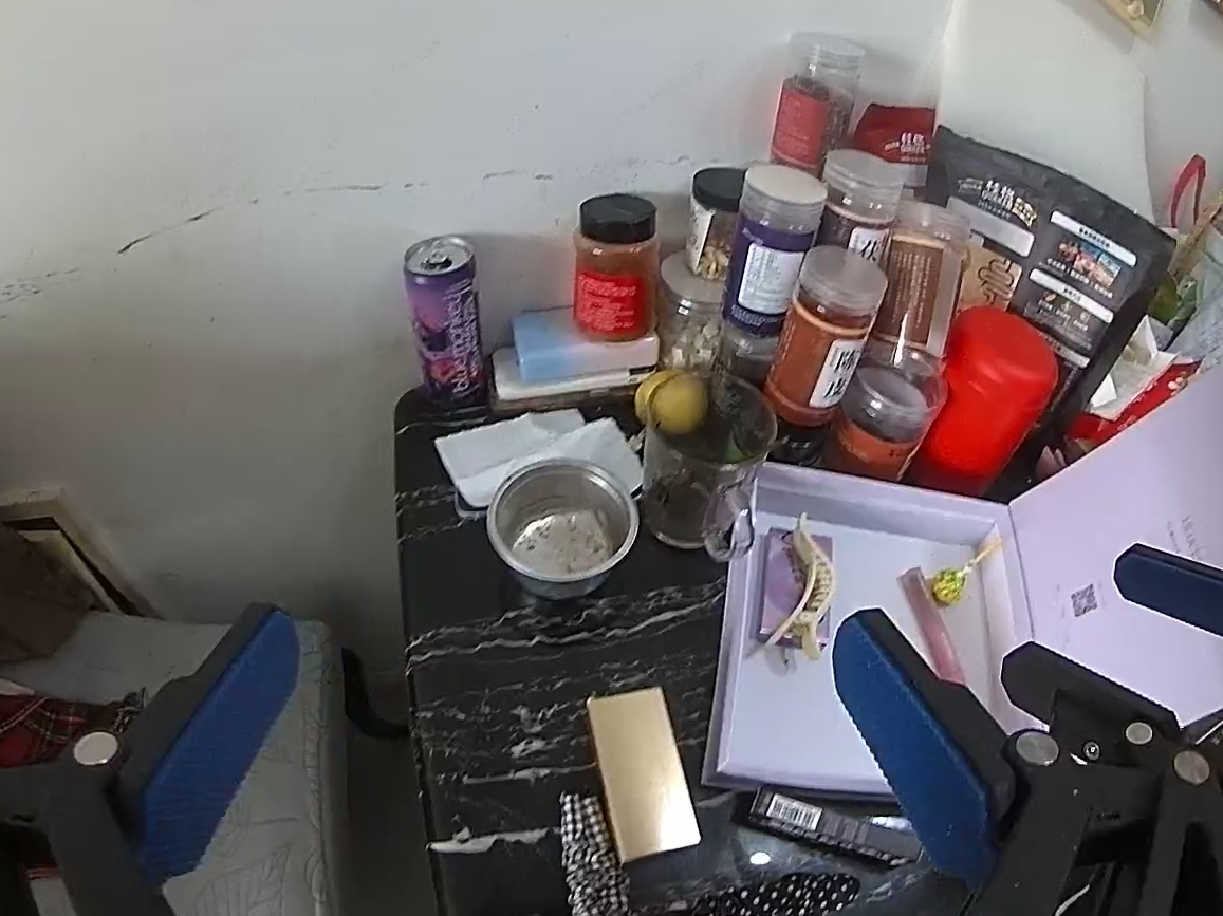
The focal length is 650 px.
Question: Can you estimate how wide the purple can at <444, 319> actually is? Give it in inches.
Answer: 2.1 in or so.

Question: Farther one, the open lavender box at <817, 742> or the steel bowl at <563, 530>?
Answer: The steel bowl, I'd say.

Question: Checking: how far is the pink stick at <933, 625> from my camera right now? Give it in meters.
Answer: 0.399 m or so.

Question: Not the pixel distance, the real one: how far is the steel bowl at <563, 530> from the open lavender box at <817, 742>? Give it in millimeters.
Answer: Straight line: 236 mm.

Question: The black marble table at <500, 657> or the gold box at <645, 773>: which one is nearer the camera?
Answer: Pretty sure it's the gold box.

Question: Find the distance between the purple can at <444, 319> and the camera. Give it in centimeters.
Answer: The depth is 49.0 cm.

